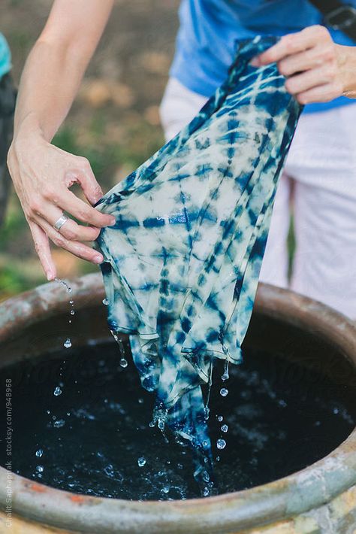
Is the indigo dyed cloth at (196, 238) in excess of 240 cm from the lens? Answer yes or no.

No.

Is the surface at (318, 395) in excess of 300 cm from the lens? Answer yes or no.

No.

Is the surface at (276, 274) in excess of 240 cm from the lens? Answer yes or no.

No.

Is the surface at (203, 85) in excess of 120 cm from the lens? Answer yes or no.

Yes.

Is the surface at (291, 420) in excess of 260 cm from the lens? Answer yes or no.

No.

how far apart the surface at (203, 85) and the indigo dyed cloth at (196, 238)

416 mm.

